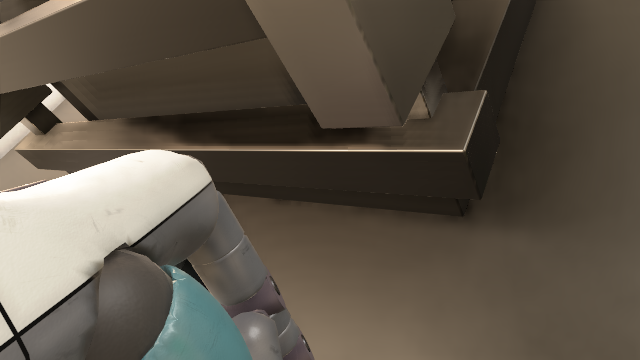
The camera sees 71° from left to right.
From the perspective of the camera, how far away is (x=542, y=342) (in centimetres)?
27.8

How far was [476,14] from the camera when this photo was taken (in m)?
0.455

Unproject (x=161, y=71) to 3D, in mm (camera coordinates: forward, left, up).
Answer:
(511, 182, 124)

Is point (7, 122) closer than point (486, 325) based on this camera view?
No

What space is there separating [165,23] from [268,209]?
236mm

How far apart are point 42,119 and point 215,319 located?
0.755 meters

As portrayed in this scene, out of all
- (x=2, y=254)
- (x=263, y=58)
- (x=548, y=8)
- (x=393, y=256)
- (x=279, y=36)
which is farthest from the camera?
(x=548, y=8)

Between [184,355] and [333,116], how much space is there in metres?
0.204

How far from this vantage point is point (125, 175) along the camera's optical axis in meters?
0.112

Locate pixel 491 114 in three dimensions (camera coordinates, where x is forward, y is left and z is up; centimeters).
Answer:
(31.7, -12.2, 4.7)

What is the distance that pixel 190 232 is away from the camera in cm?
12.9

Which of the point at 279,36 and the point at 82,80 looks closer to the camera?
the point at 279,36

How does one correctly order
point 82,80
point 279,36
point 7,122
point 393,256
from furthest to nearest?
1. point 7,122
2. point 82,80
3. point 393,256
4. point 279,36

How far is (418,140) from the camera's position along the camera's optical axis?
0.997 ft

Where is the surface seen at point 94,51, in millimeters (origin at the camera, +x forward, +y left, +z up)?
(382, 193, 110)

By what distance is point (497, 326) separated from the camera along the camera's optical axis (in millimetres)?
297

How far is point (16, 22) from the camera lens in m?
0.459

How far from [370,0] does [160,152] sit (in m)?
0.135

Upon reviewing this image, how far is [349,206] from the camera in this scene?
438 millimetres

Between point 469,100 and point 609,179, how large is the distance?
127 mm

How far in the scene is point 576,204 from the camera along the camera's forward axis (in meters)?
0.331

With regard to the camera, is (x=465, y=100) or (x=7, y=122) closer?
(x=465, y=100)

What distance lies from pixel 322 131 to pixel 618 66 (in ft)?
0.912
